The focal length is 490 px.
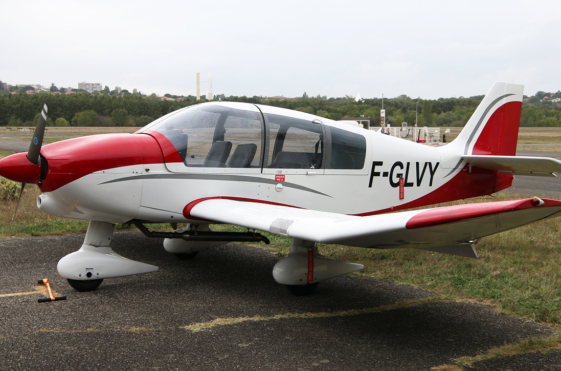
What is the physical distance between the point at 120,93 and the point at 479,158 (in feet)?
172

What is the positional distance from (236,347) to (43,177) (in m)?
2.60

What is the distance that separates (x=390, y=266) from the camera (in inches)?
254

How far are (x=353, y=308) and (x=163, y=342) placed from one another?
6.46ft

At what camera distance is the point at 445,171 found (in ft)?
23.2

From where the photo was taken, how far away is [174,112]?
593 cm

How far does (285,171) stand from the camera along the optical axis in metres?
5.82

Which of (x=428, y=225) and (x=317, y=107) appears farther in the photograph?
(x=317, y=107)

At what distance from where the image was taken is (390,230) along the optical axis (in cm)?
355

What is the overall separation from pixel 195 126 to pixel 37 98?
65493 millimetres

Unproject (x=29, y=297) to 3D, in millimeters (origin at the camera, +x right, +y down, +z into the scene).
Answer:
(-2581, 1157, 5066)

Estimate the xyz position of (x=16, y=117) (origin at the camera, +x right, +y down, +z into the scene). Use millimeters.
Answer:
(-35471, -9149, 66489)

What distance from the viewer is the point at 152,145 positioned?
5336mm

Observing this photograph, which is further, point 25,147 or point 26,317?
point 25,147

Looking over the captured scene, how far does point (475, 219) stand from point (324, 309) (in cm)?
216

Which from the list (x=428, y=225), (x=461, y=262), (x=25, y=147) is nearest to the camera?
(x=428, y=225)

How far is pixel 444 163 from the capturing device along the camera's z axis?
7.05 m

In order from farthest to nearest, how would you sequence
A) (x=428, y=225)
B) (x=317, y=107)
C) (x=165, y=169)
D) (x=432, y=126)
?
(x=432, y=126), (x=317, y=107), (x=165, y=169), (x=428, y=225)

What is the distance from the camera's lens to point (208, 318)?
180 inches

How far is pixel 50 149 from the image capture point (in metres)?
5.00

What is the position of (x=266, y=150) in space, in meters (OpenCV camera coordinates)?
(-0.16, -0.40, 5.77)

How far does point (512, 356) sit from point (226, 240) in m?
3.21

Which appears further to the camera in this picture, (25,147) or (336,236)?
(25,147)
